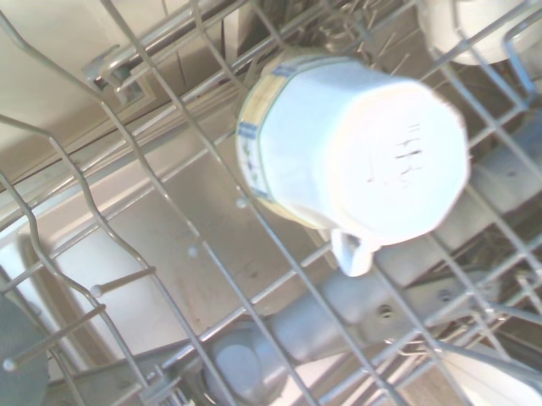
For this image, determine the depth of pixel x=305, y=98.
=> about 19.7 cm
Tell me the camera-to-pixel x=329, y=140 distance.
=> about 17.4 cm
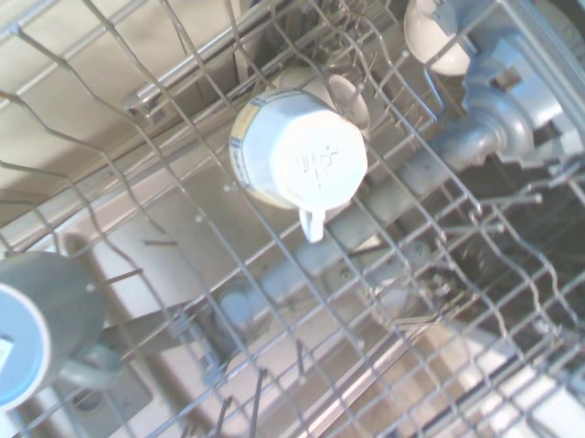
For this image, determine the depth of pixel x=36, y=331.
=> about 30.0 cm
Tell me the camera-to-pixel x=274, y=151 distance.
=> about 31.3 cm
